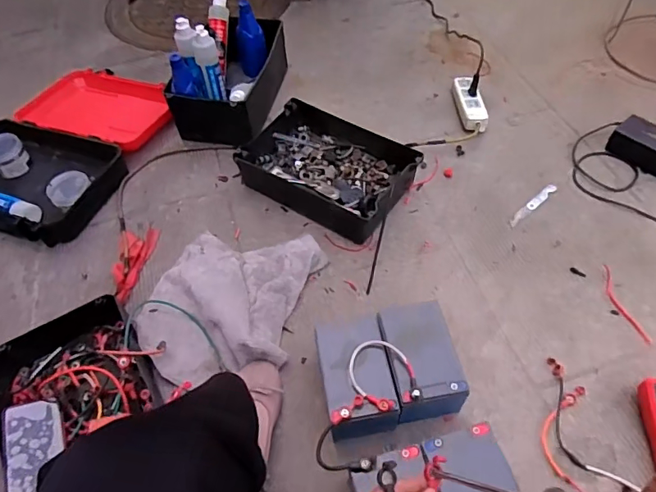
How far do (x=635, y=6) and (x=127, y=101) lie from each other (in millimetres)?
1419

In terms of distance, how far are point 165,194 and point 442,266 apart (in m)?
0.614

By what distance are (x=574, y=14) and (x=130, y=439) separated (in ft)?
5.155

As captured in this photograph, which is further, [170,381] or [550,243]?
[550,243]

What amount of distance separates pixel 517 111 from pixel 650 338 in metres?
0.605

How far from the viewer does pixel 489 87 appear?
3.974ft

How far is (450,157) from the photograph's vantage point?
1.065 meters

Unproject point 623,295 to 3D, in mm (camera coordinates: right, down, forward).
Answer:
(517, 87, 840)

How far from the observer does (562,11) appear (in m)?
1.407

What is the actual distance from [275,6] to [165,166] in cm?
70.6

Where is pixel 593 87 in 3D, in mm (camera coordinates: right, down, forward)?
(660, -395, 1196)

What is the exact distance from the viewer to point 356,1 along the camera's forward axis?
151.4 centimetres

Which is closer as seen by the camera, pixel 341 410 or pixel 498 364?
pixel 341 410

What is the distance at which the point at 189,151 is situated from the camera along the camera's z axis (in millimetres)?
1129

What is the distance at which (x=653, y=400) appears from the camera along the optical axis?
69.3cm

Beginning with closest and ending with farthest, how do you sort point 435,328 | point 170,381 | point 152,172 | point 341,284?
1. point 435,328
2. point 170,381
3. point 341,284
4. point 152,172

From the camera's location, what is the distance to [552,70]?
4.099ft

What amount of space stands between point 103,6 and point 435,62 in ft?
3.633

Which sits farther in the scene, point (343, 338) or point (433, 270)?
point (433, 270)

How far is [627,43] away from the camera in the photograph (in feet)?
4.045

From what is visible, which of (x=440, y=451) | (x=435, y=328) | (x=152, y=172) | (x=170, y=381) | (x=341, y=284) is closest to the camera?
(x=440, y=451)

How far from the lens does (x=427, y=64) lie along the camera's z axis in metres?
1.295

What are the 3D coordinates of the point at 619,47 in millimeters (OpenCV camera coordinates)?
(755, -513, 1245)
